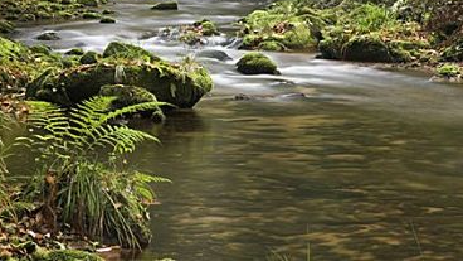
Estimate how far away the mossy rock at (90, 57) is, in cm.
1131.2
